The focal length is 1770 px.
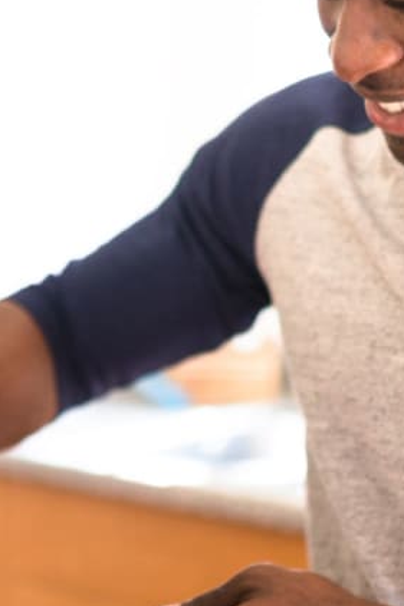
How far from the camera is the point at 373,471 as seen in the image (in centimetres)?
125

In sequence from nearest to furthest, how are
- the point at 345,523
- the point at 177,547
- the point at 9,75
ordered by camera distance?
the point at 345,523 → the point at 177,547 → the point at 9,75

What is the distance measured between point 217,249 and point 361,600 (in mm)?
462

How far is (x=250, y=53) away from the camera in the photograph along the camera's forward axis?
117 inches

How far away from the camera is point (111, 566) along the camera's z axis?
2317mm

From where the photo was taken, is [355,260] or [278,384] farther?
[278,384]

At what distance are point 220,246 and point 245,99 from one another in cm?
158

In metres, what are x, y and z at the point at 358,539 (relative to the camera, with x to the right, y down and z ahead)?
(0.11, 0.17, 1.26)

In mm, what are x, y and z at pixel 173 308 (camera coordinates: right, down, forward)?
(-24, 4, 1453)

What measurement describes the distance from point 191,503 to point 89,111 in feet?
3.13

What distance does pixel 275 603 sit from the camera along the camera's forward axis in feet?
3.36

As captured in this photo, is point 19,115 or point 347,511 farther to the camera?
point 19,115

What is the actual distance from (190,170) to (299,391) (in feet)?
0.75

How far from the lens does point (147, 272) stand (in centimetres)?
145

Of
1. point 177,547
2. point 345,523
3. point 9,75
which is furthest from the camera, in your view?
point 9,75

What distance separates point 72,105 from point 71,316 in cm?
150

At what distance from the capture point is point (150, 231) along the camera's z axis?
1.46 m

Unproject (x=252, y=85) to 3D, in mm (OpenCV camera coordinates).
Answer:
(84, -364, 2983)

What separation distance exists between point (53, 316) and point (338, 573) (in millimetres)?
318

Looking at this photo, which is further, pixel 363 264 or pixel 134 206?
pixel 134 206

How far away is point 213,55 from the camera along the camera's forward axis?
3.02 metres

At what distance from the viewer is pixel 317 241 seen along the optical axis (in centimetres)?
132

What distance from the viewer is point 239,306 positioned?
4.85 ft
